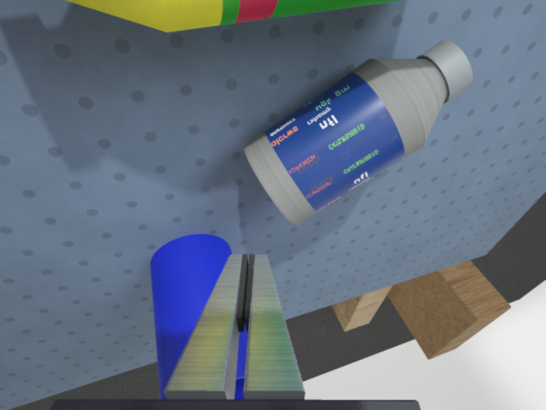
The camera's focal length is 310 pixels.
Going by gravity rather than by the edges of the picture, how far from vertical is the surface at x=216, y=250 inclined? 0°
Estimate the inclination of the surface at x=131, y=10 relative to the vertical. 40°
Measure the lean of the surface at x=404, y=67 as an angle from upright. 8°
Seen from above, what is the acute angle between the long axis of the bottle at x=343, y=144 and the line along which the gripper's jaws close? 29°
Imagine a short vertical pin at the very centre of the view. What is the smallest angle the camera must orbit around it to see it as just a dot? 50°
